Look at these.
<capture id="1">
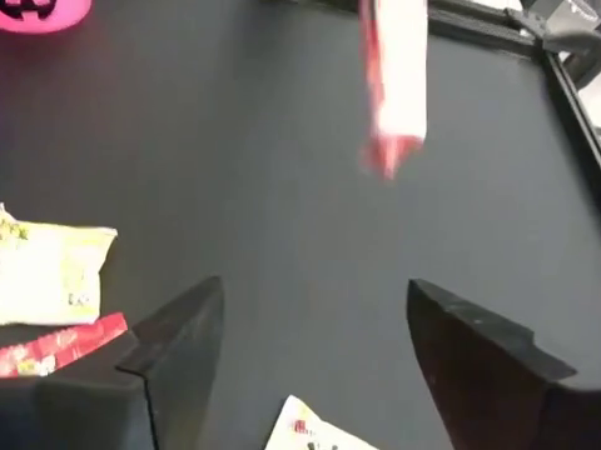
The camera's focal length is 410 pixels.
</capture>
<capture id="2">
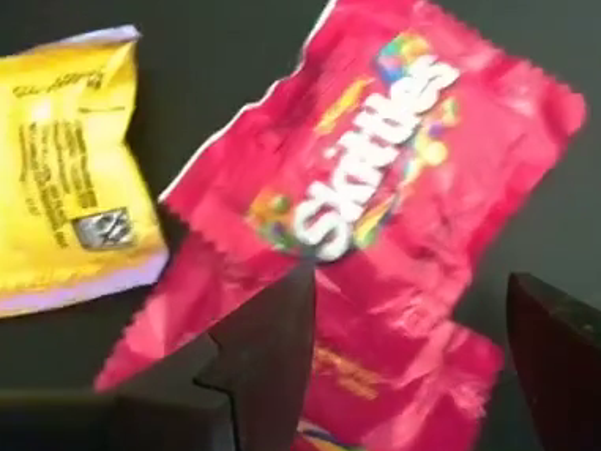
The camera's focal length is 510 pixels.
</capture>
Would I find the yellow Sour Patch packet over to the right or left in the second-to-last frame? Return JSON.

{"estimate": "left"}

